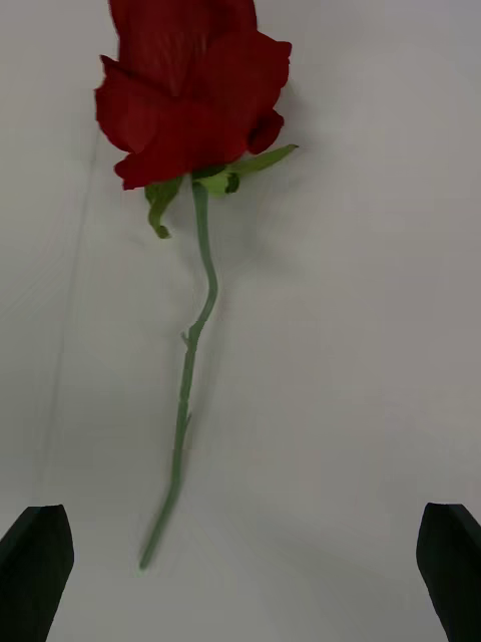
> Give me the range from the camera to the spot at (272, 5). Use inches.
Maybe 7.3 inches.
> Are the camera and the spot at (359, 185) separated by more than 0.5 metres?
No
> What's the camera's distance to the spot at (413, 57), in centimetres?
Depth: 17.6 centimetres.
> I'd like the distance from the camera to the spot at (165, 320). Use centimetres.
The spot at (165, 320) sits about 22.5 centimetres away.
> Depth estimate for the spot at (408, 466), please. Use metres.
The camera is 0.208 metres from the spot at (408, 466).
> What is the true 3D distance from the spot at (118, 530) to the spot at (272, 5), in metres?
0.312 metres or so.
